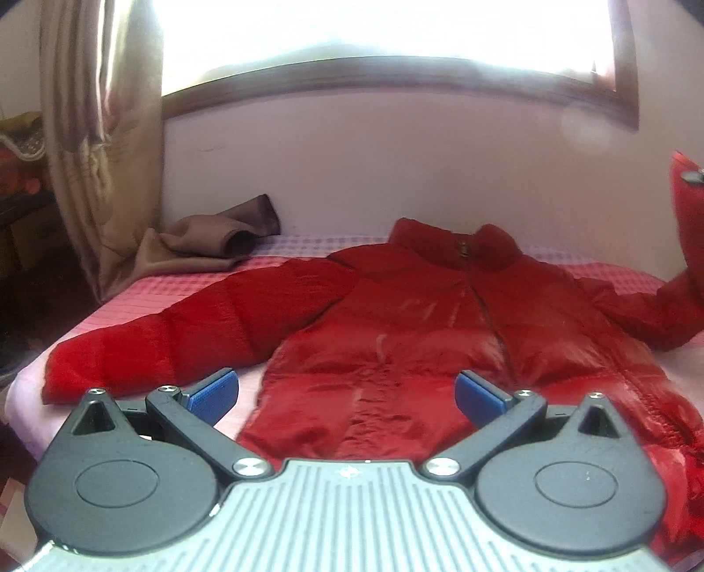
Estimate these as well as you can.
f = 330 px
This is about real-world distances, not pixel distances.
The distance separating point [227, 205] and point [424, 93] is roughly 501 millimetres.
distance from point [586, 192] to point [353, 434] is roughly 638 millimetres
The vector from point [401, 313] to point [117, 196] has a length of 710 millimetres.
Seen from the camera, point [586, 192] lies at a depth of 520 millimetres.
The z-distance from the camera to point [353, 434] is 216 millimetres.
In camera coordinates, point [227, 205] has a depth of 725 millimetres.
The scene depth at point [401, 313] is 379 millimetres.
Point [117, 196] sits 622 millimetres from the camera.
